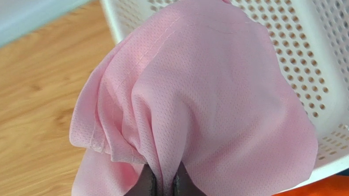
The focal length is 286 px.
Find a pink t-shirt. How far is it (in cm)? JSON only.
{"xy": [202, 102], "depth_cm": 12.6}
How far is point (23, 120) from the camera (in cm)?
46.0
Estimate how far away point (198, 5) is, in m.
0.141
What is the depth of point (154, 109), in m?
0.119
